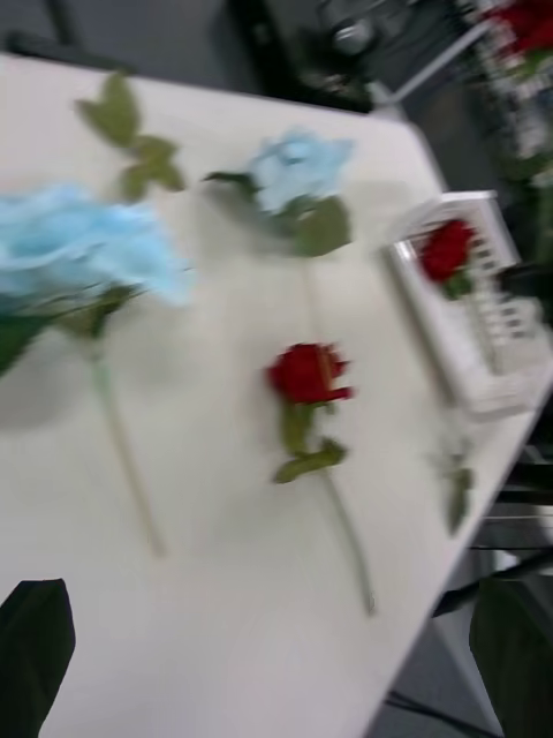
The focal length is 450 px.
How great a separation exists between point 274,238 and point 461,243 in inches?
15.26

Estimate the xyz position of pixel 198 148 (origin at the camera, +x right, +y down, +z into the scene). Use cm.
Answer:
(-8.9, -26.2, 53.3)

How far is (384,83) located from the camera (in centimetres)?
280.0

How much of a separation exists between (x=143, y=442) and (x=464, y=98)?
4.280m

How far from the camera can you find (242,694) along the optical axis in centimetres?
37.3

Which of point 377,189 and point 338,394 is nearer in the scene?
point 338,394

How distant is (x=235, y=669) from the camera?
0.375 metres

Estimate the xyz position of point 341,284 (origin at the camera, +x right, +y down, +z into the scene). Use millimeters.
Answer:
(97, -122, 648)

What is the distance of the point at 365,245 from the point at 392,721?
1.463 metres

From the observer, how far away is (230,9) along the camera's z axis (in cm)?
206.2

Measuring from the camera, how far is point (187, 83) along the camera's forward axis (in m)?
1.731

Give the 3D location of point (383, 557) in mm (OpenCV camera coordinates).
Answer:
(130, 225, 538)

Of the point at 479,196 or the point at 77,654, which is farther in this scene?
the point at 479,196

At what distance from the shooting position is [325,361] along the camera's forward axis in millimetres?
477

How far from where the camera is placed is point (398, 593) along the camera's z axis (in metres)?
0.536

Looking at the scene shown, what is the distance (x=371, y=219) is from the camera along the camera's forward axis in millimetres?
770

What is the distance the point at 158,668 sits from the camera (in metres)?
0.336

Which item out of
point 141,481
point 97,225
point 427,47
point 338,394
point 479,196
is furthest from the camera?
point 427,47

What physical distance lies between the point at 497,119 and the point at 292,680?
425.4cm

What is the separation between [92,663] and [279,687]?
0.176 metres

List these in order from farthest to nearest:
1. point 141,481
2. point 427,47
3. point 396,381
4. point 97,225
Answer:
point 427,47, point 396,381, point 141,481, point 97,225

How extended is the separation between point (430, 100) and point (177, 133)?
3645mm

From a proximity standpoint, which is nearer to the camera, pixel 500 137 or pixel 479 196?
pixel 479 196
